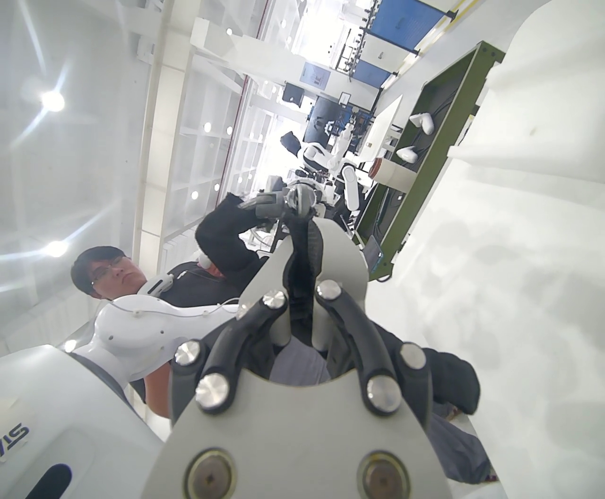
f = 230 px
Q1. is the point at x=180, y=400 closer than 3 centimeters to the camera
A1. No

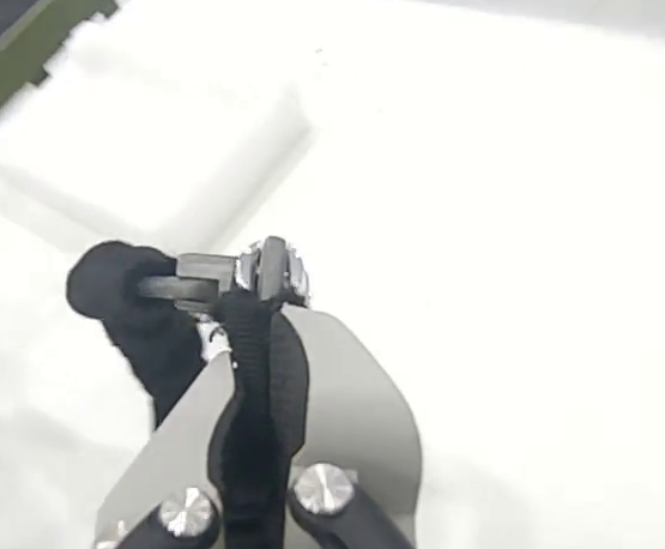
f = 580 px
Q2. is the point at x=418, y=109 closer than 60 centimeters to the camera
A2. Yes

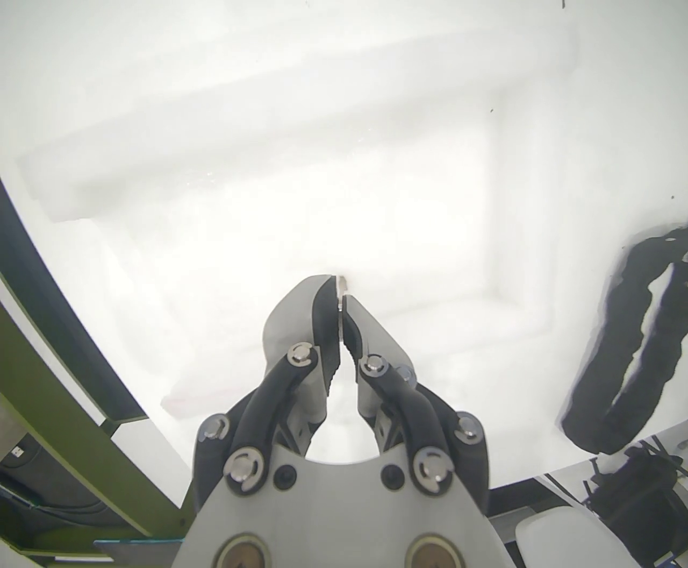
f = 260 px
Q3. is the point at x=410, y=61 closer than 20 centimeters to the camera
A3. Yes

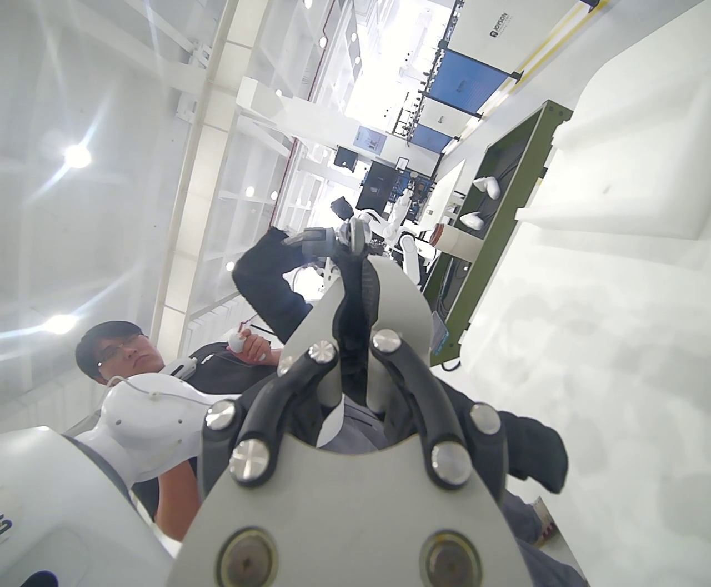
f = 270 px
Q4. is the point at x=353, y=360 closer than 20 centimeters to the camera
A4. Yes

